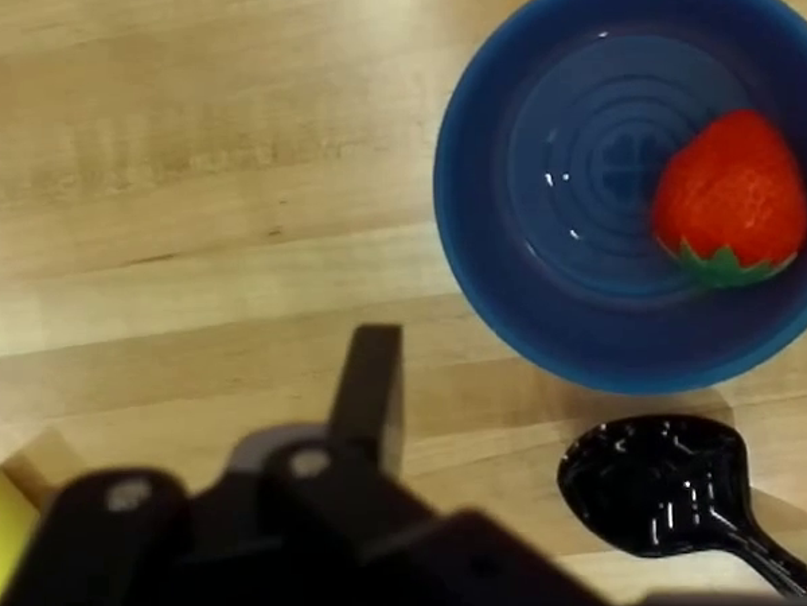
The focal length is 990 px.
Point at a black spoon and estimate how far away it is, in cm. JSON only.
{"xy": [654, 469], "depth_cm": 32.6}
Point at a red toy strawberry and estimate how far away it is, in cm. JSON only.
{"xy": [732, 193], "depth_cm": 27.1}
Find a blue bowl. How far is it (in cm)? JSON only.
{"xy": [648, 49], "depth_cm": 29.6}
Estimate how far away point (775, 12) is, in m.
0.257
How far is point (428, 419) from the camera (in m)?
0.355
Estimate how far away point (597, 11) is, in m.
0.279
